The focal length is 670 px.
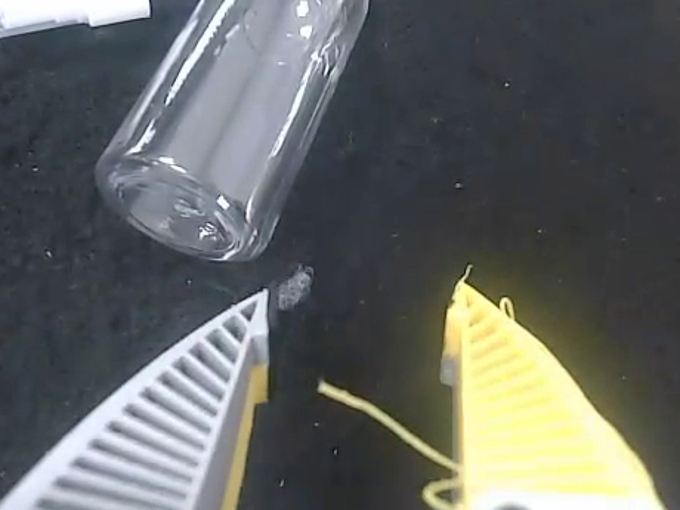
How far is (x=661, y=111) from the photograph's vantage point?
0.830ft

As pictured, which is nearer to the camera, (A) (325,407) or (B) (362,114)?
(A) (325,407)

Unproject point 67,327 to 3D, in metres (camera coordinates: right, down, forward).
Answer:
(-0.070, 0.018, 0.176)

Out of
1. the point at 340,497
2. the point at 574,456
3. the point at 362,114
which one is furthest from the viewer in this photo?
the point at 362,114

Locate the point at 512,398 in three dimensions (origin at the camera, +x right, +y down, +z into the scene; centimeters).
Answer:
(2.8, 2.3, 10.9)

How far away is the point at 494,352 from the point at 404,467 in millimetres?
69

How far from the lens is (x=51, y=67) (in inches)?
7.94

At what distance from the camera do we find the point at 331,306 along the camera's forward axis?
19.0 centimetres

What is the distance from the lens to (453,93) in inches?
9.15

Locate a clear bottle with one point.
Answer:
[240,107]

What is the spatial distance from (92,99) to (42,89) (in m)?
0.01

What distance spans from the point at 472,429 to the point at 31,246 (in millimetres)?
132

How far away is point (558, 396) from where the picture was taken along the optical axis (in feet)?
0.35

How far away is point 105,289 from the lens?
0.18 meters

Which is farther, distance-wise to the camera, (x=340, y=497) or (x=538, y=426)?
(x=340, y=497)

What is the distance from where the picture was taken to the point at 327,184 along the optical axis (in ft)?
0.68

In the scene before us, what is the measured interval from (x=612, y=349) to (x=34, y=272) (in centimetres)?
16.6

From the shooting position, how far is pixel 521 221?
216mm
